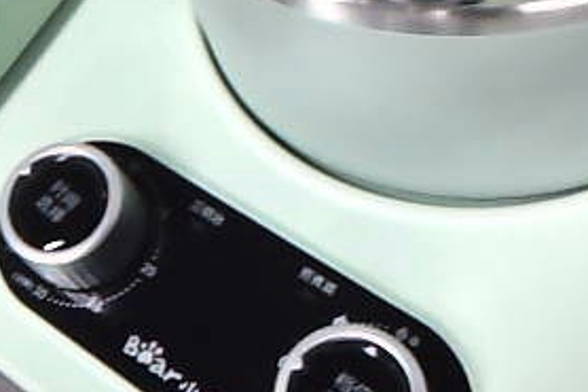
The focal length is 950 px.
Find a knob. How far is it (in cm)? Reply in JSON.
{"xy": [75, 215], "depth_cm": 23.1}
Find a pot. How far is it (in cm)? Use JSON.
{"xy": [517, 87], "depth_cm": 17.6}
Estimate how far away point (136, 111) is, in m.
0.261
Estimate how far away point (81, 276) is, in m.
0.236
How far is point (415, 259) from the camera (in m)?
0.229
